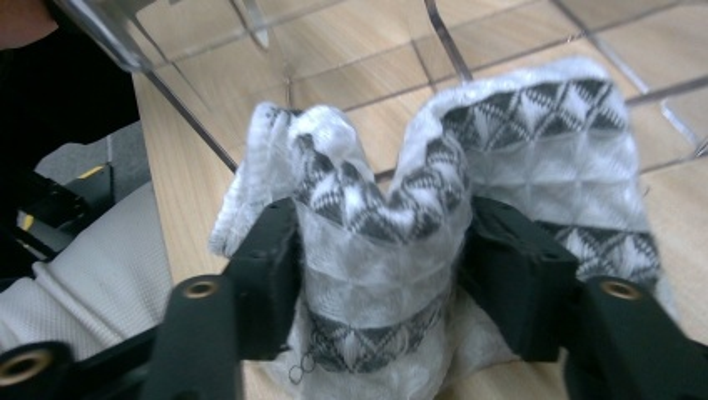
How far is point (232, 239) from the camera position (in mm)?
106

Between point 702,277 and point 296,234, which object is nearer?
point 296,234

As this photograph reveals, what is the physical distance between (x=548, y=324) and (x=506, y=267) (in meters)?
0.012

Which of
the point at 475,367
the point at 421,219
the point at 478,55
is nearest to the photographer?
the point at 421,219

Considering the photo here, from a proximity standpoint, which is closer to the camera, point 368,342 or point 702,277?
point 368,342

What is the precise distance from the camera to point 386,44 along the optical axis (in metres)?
0.224

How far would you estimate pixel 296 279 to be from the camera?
0.258 feet

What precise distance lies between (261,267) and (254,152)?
3.7 centimetres

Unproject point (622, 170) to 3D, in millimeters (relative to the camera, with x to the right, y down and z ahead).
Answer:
(59, -6, 80)

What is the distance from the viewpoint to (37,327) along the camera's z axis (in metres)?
0.222

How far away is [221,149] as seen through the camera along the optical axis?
207 mm

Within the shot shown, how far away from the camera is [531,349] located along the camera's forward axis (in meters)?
0.067

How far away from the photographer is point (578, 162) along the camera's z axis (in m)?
0.081

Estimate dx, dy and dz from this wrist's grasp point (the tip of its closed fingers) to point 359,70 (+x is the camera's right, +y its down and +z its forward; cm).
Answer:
(-0.5, -8.3, 10.4)

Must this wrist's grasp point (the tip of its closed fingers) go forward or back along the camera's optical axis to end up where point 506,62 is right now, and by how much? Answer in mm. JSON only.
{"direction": "forward", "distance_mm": 75}

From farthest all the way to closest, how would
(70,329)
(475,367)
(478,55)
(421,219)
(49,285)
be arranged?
1. (49,285)
2. (70,329)
3. (478,55)
4. (475,367)
5. (421,219)

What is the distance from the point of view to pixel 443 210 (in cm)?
6.8

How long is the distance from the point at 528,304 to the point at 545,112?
0.042m

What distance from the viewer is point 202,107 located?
9.37 inches

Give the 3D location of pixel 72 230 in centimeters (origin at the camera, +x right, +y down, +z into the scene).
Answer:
(-92.4, 10.3, 118.4)

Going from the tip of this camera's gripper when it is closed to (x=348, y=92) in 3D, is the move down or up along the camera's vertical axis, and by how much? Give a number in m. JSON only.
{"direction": "up", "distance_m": 0.068}

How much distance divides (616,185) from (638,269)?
2.0cm

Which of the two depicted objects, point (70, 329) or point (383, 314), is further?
point (70, 329)

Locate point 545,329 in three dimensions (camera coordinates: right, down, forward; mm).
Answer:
(35, 24, 66)

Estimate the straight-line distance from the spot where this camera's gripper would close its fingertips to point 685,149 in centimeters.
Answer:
12.2

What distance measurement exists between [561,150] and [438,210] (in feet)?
0.121
